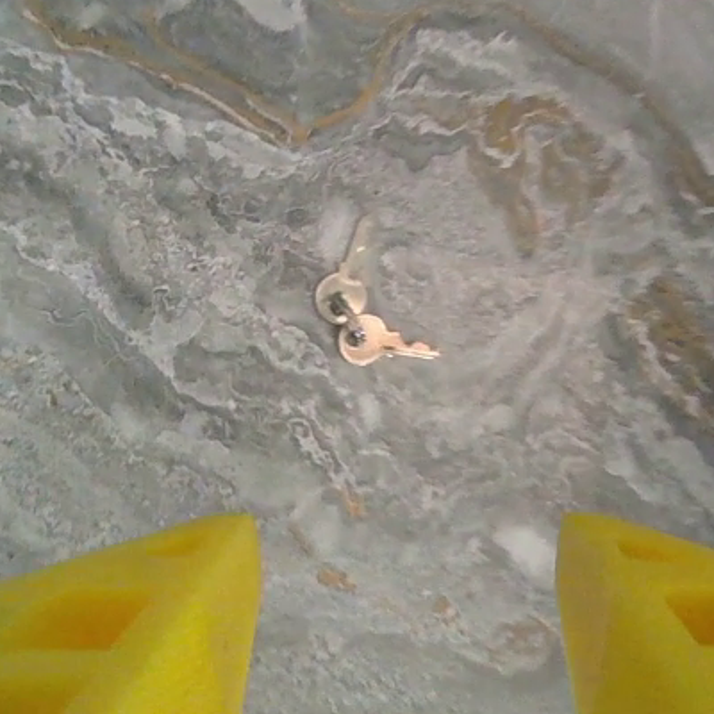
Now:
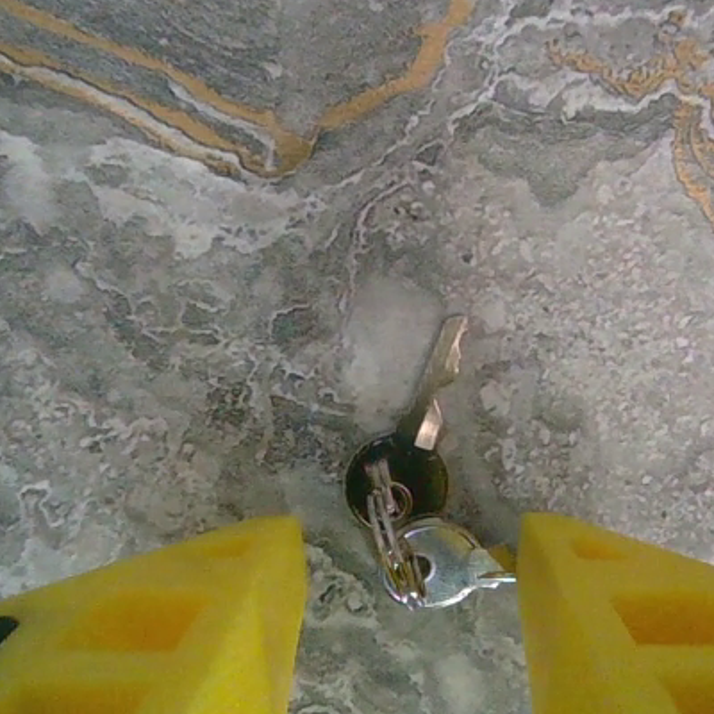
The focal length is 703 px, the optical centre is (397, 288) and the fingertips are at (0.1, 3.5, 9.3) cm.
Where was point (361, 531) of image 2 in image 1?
[324, 323]
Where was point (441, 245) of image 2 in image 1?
[365, 185]
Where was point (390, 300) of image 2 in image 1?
[341, 208]
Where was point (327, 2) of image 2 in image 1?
[319, 71]
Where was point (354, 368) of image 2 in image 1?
[323, 239]
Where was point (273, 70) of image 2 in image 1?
[293, 97]
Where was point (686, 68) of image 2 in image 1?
[472, 119]
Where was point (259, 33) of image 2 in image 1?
[288, 80]
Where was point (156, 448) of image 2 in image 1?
[225, 272]
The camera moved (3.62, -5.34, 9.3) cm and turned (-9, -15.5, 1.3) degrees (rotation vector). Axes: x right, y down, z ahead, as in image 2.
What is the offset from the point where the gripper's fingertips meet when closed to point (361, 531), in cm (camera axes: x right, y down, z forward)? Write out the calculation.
In image 1: (324, 323)
Lens distortion: small
Corrected for the turn = (324, 323) rotated by (9, 15.5, -1.3) degrees = (516, 211)
Disparity in y = 211 - 531 = -320 px
Pixels from centre = 211 - 288 = -77 px
Depth = (focal length * move down - pixels from centre * move ahead) / disparity = (703 * (-5.34) - (-77) * 9.3) / (-320) = (-3754.02 - (-716.1)) / (-320) = -3037.92 / (-320) = 9.5 cm
Right of the camera = (x - centre x) * depth / focal length = (361 - 397) * 9.5 / 703 = -0.5 cm
Down from the camera = (y - centre y) * depth / focal length = (531 - 288) * 9.5 / 703 = 3.3 cm
Offset = (right, down, depth) - fingertips = (-0.5, 3.3, 9.5) - (0.1, 3.5, 9.3) = (-0.6, -0.2, 0.2) cm
Between the fingers? yes
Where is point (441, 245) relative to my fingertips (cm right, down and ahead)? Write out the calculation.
In image 1: (365, 185)
Lens distortion: small
Corrected for the turn = (365, 185) rotated by (9, 15.5, -1.3) degrees = (557, 62)
Disparity in y = 62 - 245 = -183 px
Pixels from centre = 62 - 288 = -226 px
Depth = (focal length * move down - pixels from centre * move ahead) / disparity = (703 * (-5.34) - (-226) * 9.3) / (-183) = (-3754.02 - (-2101.8)) / (-183) = -1652.22 / (-183) = 9.0 cm
Right of the camera = (x - centre x) * depth / focal length = (441 - 397) * 9.0 / 703 = 0.6 cm
Down from the camera = (y - centre y) * depth / focal length = (245 - 288) * 9.0 / 703 = -0.6 cm
Offset = (right, down, depth) - fingertips = (0.6, -0.6, 9.0) - (0.1, 3.5, 9.3) = (0.5, -4.1, -0.3) cm
Between the fingers? no
